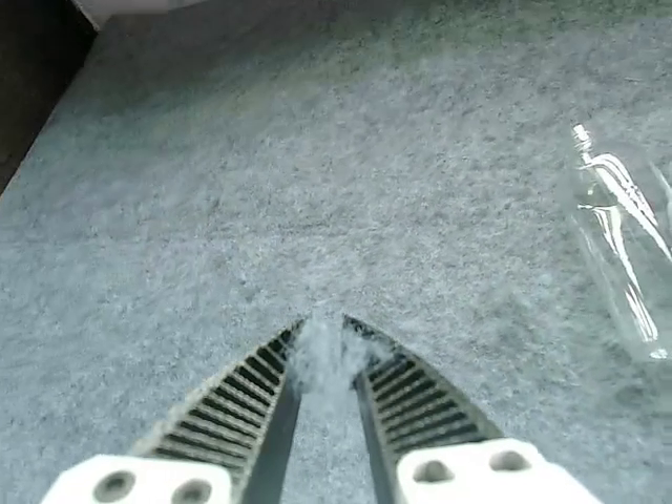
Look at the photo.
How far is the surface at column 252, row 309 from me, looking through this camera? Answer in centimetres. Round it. 29 cm
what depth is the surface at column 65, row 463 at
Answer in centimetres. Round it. 29 cm
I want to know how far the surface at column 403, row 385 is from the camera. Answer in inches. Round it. 4 in
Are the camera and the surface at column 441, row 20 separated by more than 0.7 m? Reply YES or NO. NO
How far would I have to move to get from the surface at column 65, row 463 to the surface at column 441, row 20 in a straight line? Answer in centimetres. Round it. 39 cm
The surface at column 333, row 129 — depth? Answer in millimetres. 338 mm
